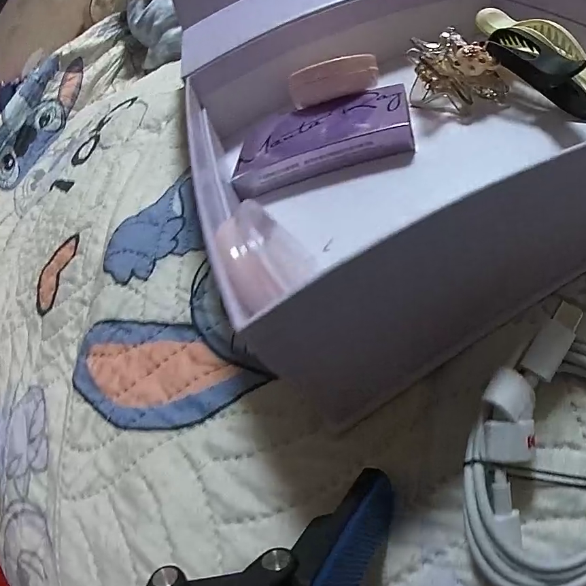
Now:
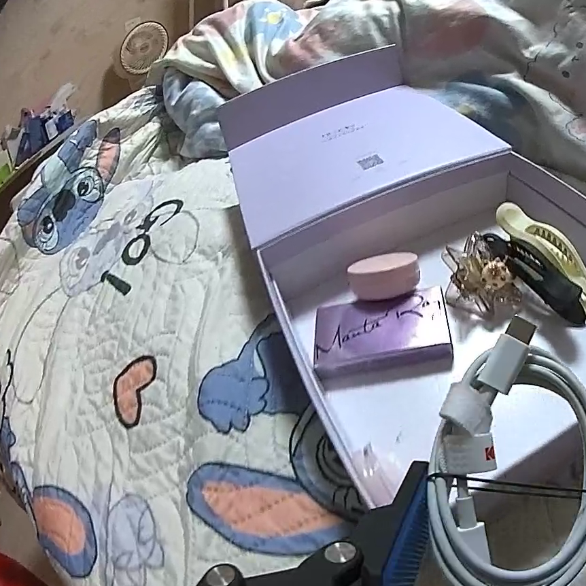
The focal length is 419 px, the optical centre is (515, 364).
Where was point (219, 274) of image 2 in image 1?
[157, 137]
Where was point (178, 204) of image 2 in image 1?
[132, 100]
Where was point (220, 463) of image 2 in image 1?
[112, 320]
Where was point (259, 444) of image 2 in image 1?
[160, 291]
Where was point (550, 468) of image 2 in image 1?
[554, 253]
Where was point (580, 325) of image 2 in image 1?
out of view
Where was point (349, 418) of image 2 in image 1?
hidden
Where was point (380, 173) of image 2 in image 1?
out of view
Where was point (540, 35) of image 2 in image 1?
out of view
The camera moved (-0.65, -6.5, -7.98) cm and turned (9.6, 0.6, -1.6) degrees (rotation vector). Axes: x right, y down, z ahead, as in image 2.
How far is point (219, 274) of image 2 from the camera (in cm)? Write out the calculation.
In image 1: (157, 137)
Lens distortion: too large to triangulate
Depth ≈ 29.3 cm
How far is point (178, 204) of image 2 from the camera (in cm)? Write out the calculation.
In image 1: (132, 100)
Lens distortion: too large to triangulate
Depth ≈ 35.4 cm
